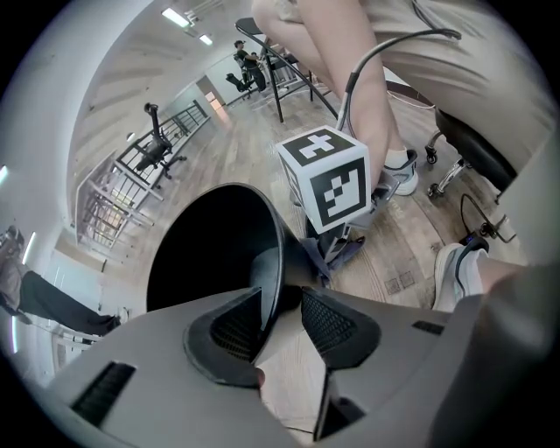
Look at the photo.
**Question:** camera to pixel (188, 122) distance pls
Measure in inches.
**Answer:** Approx. 119.7 inches.

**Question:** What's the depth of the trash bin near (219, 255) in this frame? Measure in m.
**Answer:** Approx. 0.208 meters.

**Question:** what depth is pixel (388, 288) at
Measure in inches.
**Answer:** Approx. 8.4 inches.

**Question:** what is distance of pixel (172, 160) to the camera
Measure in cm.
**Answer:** Approx. 152.2 centimeters.

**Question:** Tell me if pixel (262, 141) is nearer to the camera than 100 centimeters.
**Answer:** Yes.

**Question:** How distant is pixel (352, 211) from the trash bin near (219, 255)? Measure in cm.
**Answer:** Approx. 20.5 centimeters.

